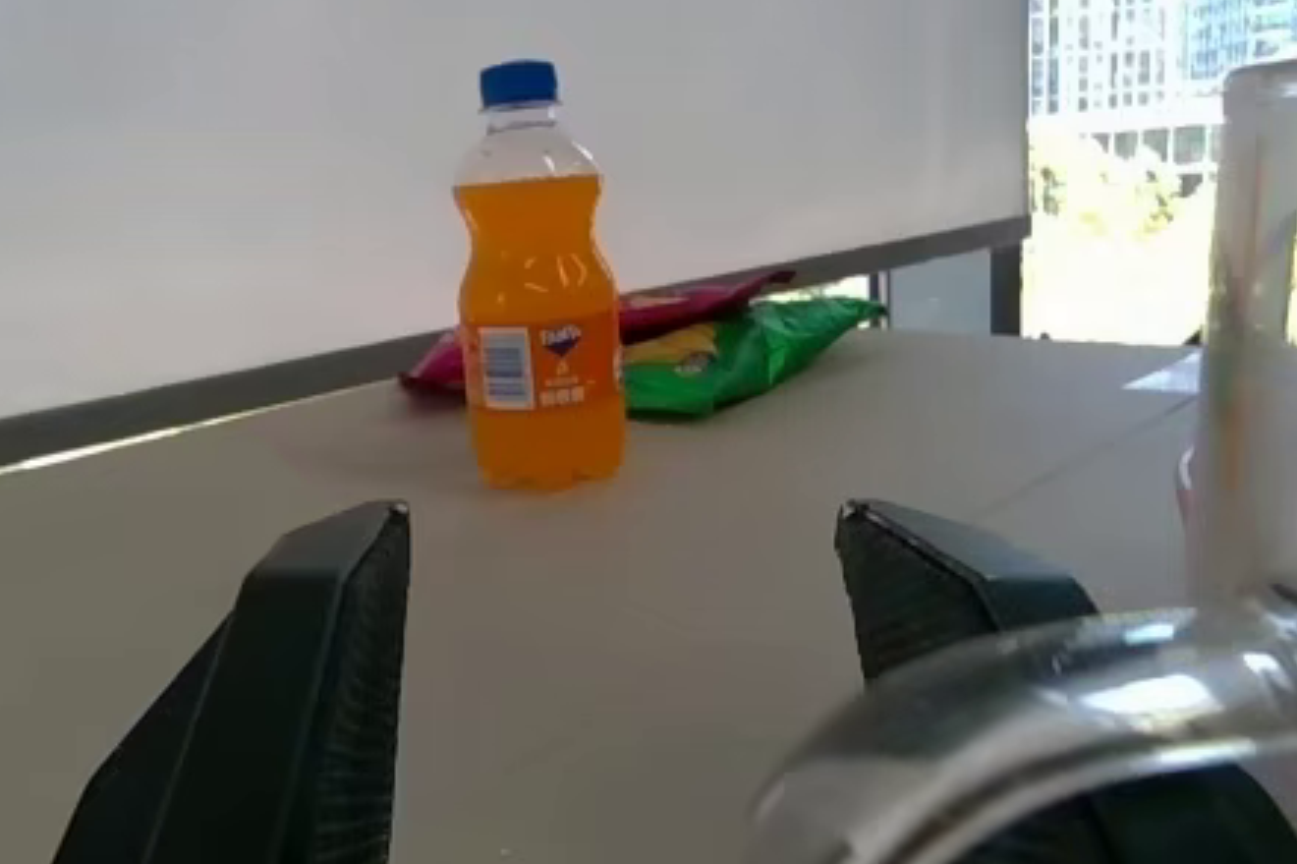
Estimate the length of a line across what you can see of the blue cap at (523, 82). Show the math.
True size: about 2.7 cm
Endpoints: (481, 88), (554, 78)
Size in the image = sqrt((554 - 481)^2 + (88 - 78)^2) = 74 px
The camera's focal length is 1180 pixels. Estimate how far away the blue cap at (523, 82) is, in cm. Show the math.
Distance = focal length * true size / size in the image = 1180 * 2.7 / 74 = 43.1 cm
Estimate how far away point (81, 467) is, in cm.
53.2
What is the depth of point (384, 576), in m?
0.09
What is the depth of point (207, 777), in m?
0.07
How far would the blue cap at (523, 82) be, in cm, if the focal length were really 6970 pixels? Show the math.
Distance = focal length * true size / size in the image = 6970 * 2.7 / 74 = 254.3 cm
